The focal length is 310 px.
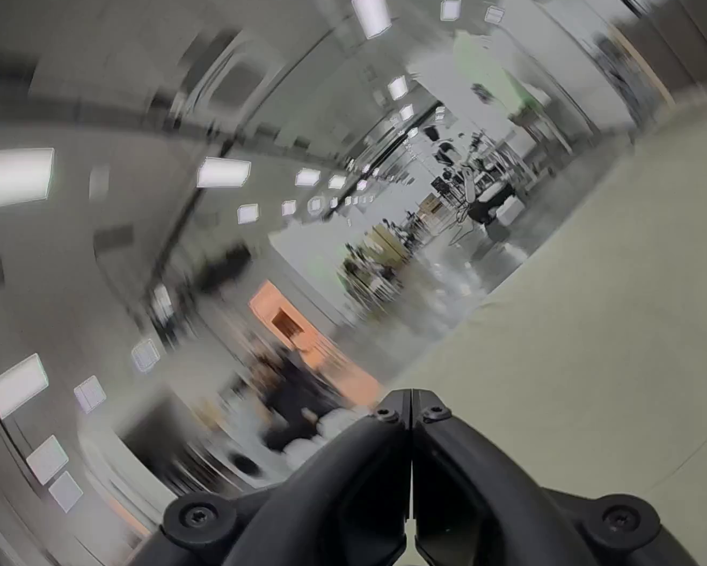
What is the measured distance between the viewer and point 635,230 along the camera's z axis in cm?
42.4

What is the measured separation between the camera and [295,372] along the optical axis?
2.329m

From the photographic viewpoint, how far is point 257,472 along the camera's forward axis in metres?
2.261

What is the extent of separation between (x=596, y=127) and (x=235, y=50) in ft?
13.068

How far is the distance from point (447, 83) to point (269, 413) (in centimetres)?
578.7

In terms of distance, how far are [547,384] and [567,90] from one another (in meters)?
3.462

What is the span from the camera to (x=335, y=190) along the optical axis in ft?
20.674

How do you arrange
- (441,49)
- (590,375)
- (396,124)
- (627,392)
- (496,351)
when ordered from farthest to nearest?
(396,124), (441,49), (496,351), (590,375), (627,392)

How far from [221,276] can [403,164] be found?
175.84 inches

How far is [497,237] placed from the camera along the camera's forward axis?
9.833ft

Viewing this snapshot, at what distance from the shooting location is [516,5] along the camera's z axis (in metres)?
1.644

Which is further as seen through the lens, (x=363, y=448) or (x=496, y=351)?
(x=496, y=351)

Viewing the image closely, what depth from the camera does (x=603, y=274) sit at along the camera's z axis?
1.483ft

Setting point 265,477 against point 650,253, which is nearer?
point 650,253

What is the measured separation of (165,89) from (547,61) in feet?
12.881

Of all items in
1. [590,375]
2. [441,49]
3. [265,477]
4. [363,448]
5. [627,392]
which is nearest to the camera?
[363,448]

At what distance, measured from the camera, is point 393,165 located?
19.267 feet

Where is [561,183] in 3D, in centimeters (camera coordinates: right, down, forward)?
(193.5, -93.1, 228.9)

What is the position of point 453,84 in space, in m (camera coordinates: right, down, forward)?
(1.726, -3.674, 4.602)

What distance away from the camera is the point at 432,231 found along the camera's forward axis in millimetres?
5882

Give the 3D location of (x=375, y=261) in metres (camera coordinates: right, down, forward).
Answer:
(0.434, -0.426, 6.043)

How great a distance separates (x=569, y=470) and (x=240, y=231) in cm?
658.7

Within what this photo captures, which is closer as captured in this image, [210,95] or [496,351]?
[496,351]
